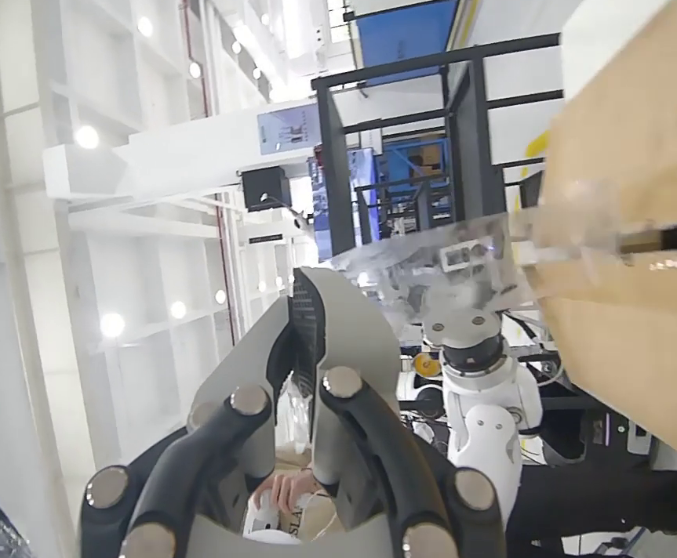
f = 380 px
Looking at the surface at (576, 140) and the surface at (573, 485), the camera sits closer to the surface at (576, 140).
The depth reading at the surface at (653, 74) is 0.22 m.
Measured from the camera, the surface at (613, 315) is 0.28 m away.
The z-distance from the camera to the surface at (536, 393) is 0.42 m.
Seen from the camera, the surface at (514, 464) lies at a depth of 0.45 m.
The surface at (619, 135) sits 0.25 m from the camera.
